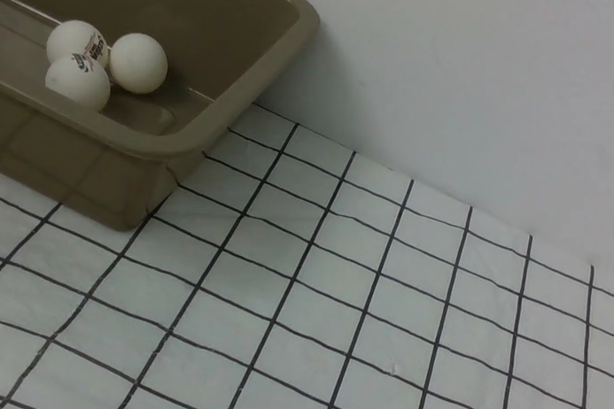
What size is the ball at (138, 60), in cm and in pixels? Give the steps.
Actual size ≈ 3.9 cm
Endpoints: (138, 34), (138, 93)
Apparent size = 93 − 34 = 59 px
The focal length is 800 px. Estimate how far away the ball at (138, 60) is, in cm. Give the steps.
Depth = focal length × actual size ÷ apparent size = 800 × 3.9 ÷ 59 = 52.9 cm
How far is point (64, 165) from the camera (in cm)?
43.5
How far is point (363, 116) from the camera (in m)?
0.580
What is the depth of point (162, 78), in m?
0.560
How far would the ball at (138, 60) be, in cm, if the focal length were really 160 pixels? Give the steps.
Depth = focal length × actual size ÷ apparent size = 160 × 3.9 ÷ 59 = 10.6 cm
